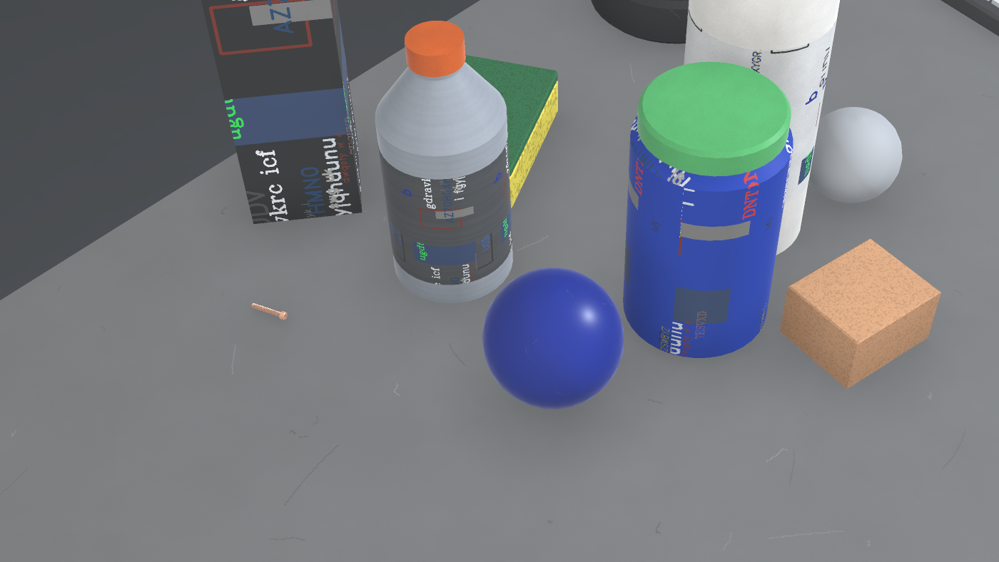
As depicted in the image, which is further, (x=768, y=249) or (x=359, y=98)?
(x=359, y=98)

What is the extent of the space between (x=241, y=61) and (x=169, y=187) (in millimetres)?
1260

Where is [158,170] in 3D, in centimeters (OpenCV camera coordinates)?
(-50.3, -16.3, 196.5)

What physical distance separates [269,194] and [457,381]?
173mm

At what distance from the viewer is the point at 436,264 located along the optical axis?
2.415 ft

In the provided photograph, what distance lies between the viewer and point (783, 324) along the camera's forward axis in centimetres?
72.6

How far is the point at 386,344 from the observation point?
0.738 meters

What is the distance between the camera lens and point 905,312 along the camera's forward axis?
69.0cm

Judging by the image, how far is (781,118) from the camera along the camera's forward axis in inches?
24.90

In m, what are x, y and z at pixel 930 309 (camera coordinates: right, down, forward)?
(0.228, 0.015, 0.705)

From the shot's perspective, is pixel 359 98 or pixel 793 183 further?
pixel 359 98

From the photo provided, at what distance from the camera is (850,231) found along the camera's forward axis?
78.6 centimetres

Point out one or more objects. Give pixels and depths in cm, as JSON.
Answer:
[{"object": "jar", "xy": [705, 207], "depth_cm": 63.6}, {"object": "bolt", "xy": [270, 311], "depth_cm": 75.4}]

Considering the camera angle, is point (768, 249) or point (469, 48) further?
point (469, 48)

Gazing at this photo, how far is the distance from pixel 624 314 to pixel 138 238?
0.296 meters

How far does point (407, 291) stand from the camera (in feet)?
2.511

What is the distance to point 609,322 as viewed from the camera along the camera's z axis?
665 mm

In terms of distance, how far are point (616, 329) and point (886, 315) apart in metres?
0.142
